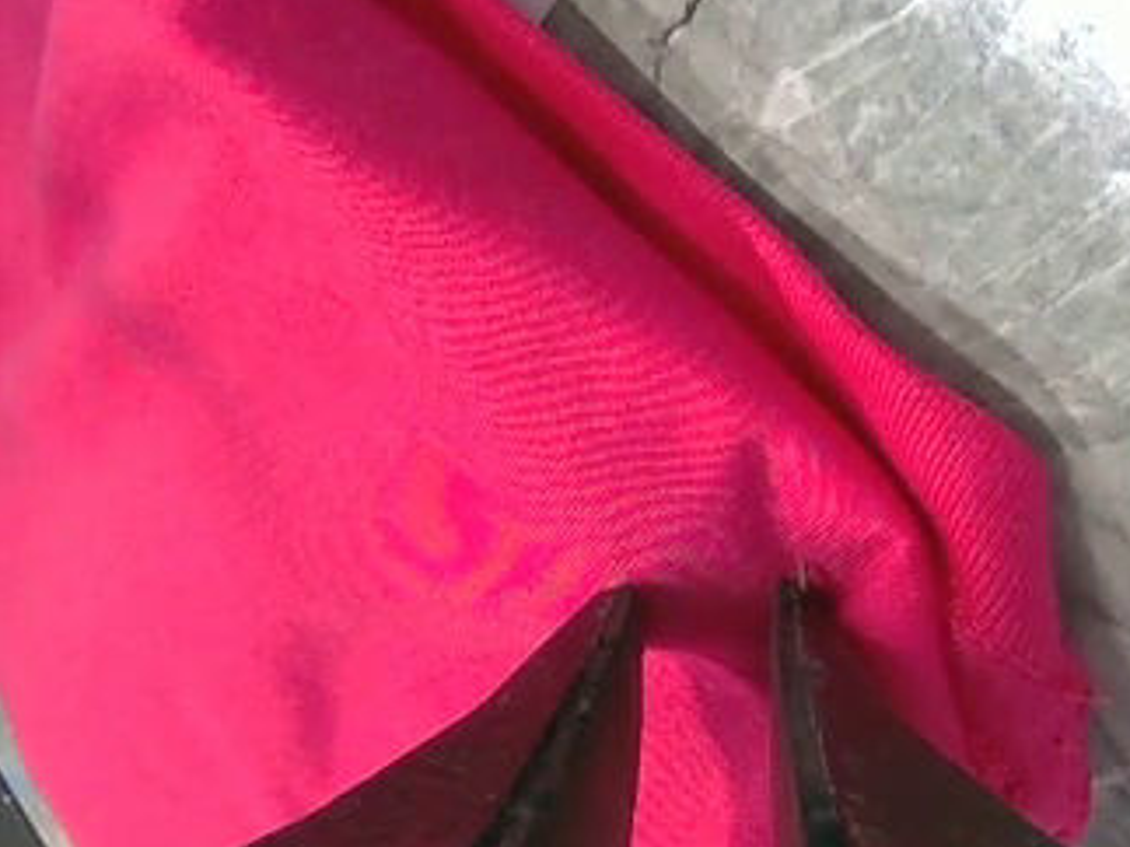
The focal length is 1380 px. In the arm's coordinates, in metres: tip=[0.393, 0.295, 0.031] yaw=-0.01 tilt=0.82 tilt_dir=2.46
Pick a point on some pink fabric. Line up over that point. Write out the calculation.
Pink fabric: at (299, 337)
Going straight down, the gripper lands at: (702, 622)
Error right in the image: about -0.059 m
Error up in the image: about 0.022 m
Image right, in the arm's axes = (cos(yaw), sin(yaw)) = (cos(-0.01), sin(-0.01)) = (1.000, -0.010)
Image up, in the arm's axes = (-sin(yaw), cos(yaw)) = (0.010, 1.000)
Move = error right * image right + error up * image up = -0.059 * (1.000, -0.010) + 0.022 * (0.010, 1.000) = (-0.059, 0.023) m
New position = tip + move = (0.393, 0.295) + (-0.059, 0.023) = (0.334, 0.318) m
Distance to move = sqrt((-0.059)^2 + 0.023^2) = 0.063 m
Already lined up (within 0.02 m)? 0.063 >= 0.02, so no
